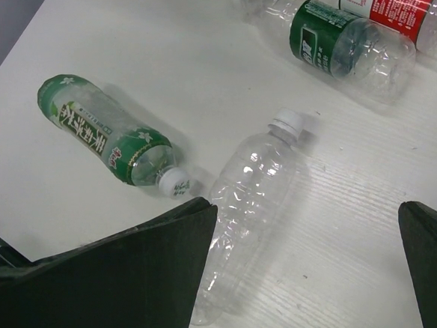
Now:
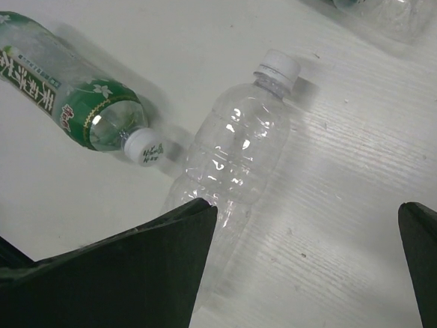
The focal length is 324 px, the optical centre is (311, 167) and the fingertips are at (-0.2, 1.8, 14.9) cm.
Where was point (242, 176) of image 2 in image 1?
[255, 209]
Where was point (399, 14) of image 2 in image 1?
[381, 83]
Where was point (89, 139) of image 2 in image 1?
[130, 175]
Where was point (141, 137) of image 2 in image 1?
[173, 174]
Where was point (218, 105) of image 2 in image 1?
[240, 150]
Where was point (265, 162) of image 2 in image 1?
[274, 196]
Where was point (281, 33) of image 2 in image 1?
[290, 94]
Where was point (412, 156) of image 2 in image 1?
[395, 193]
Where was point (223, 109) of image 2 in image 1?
[244, 152]
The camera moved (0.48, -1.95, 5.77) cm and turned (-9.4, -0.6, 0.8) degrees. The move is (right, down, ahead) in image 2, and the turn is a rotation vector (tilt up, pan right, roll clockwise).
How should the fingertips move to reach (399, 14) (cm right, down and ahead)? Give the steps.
In image 1: (381, 83)
Lens distortion: small
Corrected for the turn = (381, 83) rotated by (9.4, 0.6, -0.8) degrees = (387, 22)
Shift in x = 387 - 399 = -12 px
Pixels from centre = 387 - 311 = 76 px
Depth = (focal length * move right - pixels from centre * move ahead) / shift = (324 * 0.48 - 76 * 5.77) / (-12) = (155.52 - 438.52) / (-12) = -283 / (-12) = 23.6 cm
Right of the camera = (x - centre x) * depth / focal length = (399 - 311) * 23.6 / 324 = 6.4 cm
Down from the camera = (y - centre y) * depth / focal length = (14 - 167) * 23.6 / 324 = -11.1 cm
Offset = (right, down, depth) - fingertips = (6.4, -11.1, 23.6) - (-0.2, 1.8, 14.9) = (6.6, -12.9, 8.7) cm
Would closing now pinch that exact spot? no
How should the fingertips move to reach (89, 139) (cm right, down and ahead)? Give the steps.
In image 1: (130, 175)
Lens distortion: small
Corrected for the turn = (130, 175) rotated by (9.4, 0.6, -0.8) degrees = (133, 124)
Shift in x = 133 - 89 = 44 px
Pixels from centre = 133 - 311 = -178 px
Depth = (focal length * move right - pixels from centre * move ahead) / shift = (324 * 0.48 - (-178) * 5.77) / 44 = (155.52 - (-1027.06)) / 44 = 1182.58 / 44 = 26.9 cm
Right of the camera: about -18.6 cm
Down from the camera: about -2.4 cm
Offset = (right, down, depth) - fingertips = (-18.6, -2.4, 26.9) - (-0.2, 1.8, 14.9) = (-18.4, -4.2, 12.0) cm
Would closing now pinch that exact spot? no
